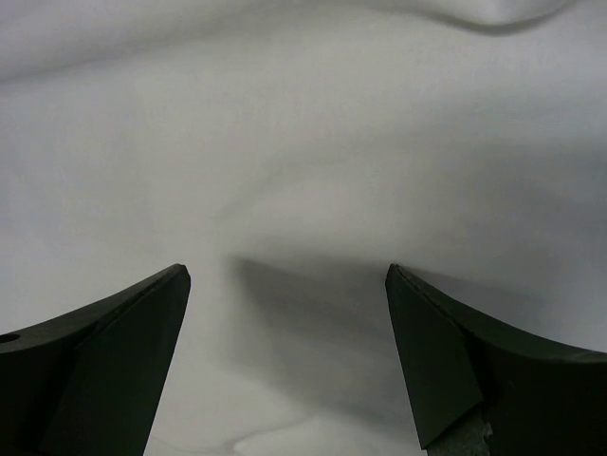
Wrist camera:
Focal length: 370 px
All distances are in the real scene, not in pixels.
Based on this photo, what's the distance between the point at <291, 123> and the point at <75, 84>? No need to be exact. Answer: roughly 12 centimetres
How much extra depth does the point at <75, 84> have over the point at <291, 123>? No need to be exact. Answer: roughly 4 centimetres
depth of the point at <305, 203>
No need to be exact. Answer: roughly 15 centimetres
The point at <203, 325> vs the point at <484, 325>: is the first one nearer the camera? Return a boolean. Answer: false
depth of the point at <124, 148>
No need to be exact. Answer: roughly 18 centimetres
Need depth of the point at <283, 289> from the camera. No need to be exact. Answer: roughly 17 centimetres
What is the distance between the point at <203, 325> and the point at <305, 203>, measured point to point? No need to be exact. Answer: roughly 9 centimetres
